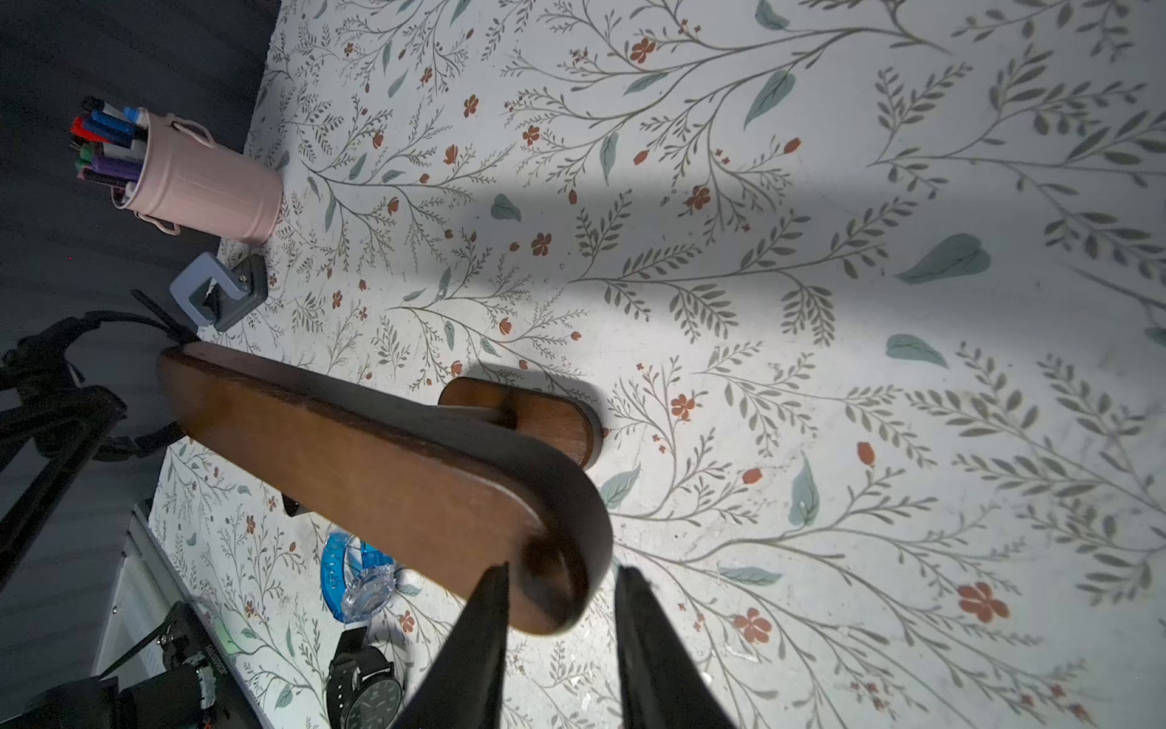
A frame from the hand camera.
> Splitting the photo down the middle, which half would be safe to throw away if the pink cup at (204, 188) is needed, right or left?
right
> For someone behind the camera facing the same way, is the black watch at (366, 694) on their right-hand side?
no
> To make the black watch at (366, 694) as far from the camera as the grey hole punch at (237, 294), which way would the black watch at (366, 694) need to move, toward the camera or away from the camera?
away from the camera
